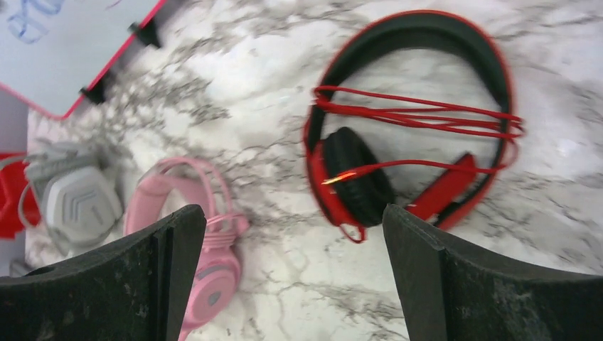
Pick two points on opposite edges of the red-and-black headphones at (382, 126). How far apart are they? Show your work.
True span ≈ 16.6 cm
Edges: (304, 140), (513, 105)
Span in pixels = √((513 - 304)² + (140 - 105)²) = 212 px
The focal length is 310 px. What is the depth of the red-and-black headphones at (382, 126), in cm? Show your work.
Distance = focal length · true span / span in pixels = 310 · 16.6 / 212 = 24.3 cm
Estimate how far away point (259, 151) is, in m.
0.372
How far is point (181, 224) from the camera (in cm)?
12.1
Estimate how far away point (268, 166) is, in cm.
36.7
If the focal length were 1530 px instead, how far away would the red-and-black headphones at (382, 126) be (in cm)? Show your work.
Distance = focal length · true span / span in pixels = 1530 · 16.6 / 212 = 119.8 cm
